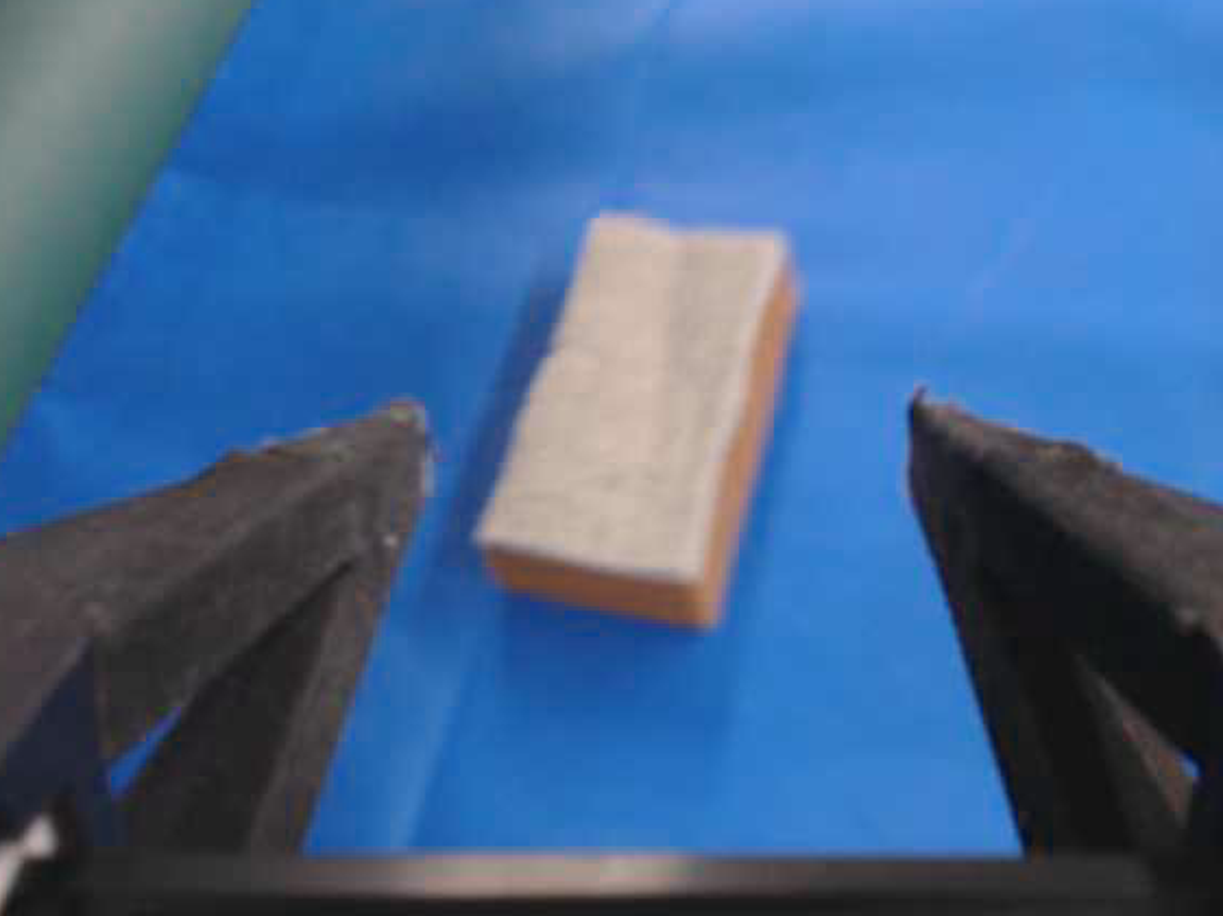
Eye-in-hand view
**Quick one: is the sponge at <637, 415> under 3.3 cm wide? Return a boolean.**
false

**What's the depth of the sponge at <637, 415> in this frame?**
Around 35.5 cm.

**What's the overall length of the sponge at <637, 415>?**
I'd put the sponge at <637, 415> at 11.0 cm.

